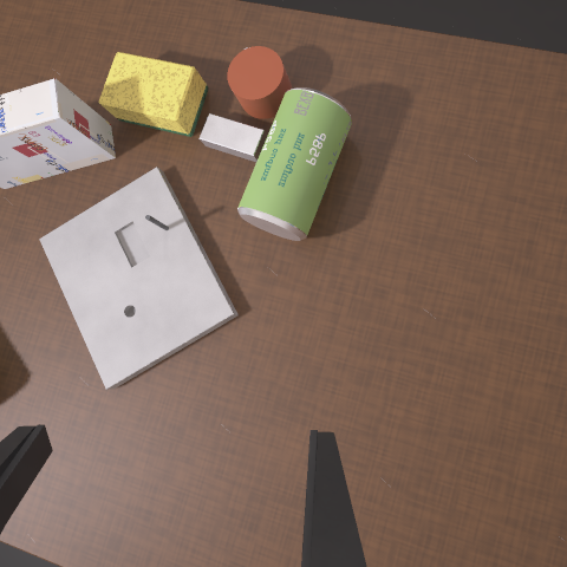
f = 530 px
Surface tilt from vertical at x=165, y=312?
About 90 deg
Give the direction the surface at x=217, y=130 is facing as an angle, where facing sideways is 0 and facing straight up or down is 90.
About 90 deg
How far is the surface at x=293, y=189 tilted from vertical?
About 60 deg
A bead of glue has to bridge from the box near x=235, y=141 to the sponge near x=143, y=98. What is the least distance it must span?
About 18 mm
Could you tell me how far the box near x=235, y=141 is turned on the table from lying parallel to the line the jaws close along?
About 20 deg
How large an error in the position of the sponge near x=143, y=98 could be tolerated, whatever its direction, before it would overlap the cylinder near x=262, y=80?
About 34 mm
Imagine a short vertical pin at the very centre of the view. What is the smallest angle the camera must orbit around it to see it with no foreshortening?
About 74 deg
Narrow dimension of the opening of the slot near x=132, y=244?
About 21 mm
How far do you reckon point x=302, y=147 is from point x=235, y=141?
About 92 mm
